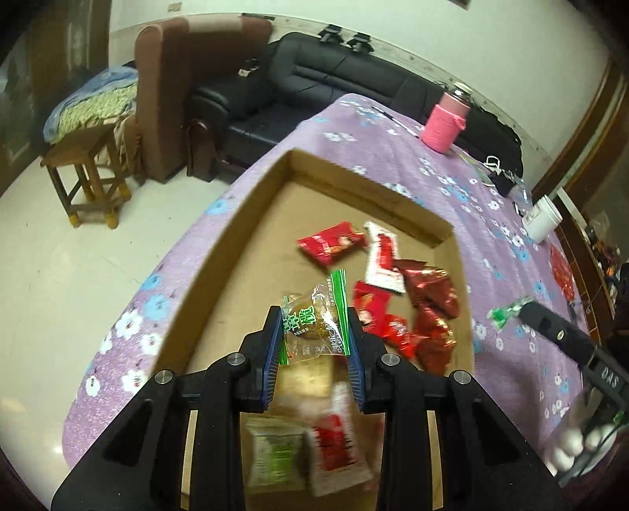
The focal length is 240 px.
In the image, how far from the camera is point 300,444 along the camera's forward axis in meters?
0.11

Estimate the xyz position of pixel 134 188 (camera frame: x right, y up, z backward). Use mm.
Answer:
(-1083, 421, -1153)

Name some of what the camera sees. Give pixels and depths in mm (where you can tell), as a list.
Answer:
- red packet (560, 271)
- black sofa (334, 79): 1150 mm
- purple flowered tablecloth (491, 235): 337 mm
- open cardboard box (251, 235): 197 mm
- white jar (544, 219)
- pink-sleeved flask (446, 125): 432 mm

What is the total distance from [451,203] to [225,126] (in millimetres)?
1051

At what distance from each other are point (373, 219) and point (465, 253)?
155 millimetres

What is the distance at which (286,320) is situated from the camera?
0.382ft

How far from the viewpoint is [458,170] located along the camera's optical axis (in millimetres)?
476

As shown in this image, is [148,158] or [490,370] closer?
[490,370]

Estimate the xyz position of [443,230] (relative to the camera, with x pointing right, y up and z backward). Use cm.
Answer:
(15.2, 3.0, -25.1)

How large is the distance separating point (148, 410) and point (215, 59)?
56.50 inches

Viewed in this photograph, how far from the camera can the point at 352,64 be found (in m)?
1.08

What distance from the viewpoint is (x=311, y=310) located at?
0.11 m

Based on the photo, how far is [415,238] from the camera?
0.877ft

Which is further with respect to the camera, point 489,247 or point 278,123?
point 278,123

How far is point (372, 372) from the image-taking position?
7.4cm

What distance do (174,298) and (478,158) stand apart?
1.73m

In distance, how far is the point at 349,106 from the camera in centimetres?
47.3
